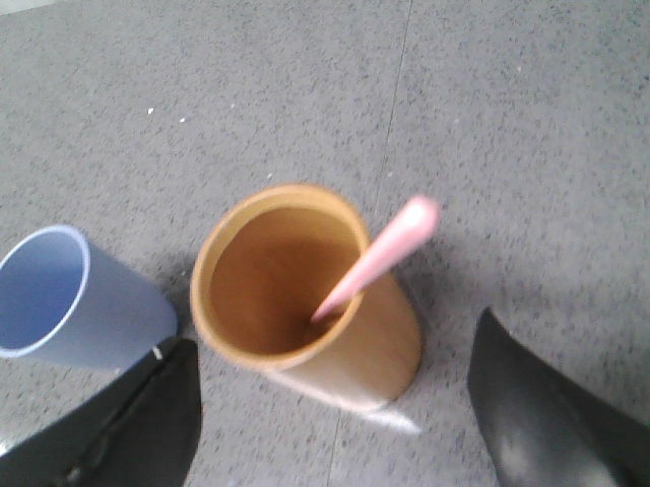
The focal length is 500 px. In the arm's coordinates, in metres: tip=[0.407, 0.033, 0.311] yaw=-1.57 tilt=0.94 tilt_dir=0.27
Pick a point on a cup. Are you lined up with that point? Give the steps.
Cup: pixel (276, 254)
Going straight down, the gripper lands at: (459, 459)
Gap right in the picture ≈ -0.067 m
Gap up in the picture ≈ 0.092 m
Picture right, in the arm's axes = (cos(yaw), sin(yaw)) = (cos(-1.57), sin(-1.57)) = (0.001, -1.000)
Picture up, in the arm's axes = (-sin(yaw), cos(yaw)) = (1.000, 0.001)
Move = gap right × picture right + gap up × picture up = -0.067 × (0.001, -1.000) + 0.092 × (1.000, 0.001) = (0.092, 0.067) m
Goal = tip + move = (0.407, 0.033) + (0.092, 0.067) = (0.499, 0.100) m
Distance to move = √(0.092² + 0.067²) = 0.114 m
Lined up (within 0.02 m)? 0.114 ≥ 0.02, so no
